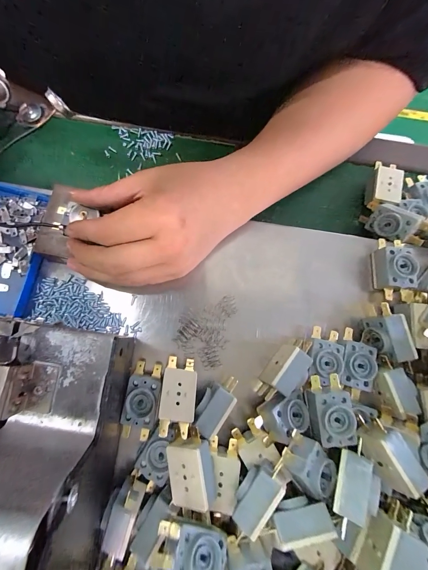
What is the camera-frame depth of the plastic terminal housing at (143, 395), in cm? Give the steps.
Edges: (159, 363), (141, 442)
True size parallel to the image plane ≈ 6.4 cm
Size in the image = √((159 - 141)² + (442 - 363)²) = 81 px
Focal length ≈ 260 px
Depth = focal length · true size / size in the image = 260 · 6.4 / 81 = 20.5 cm
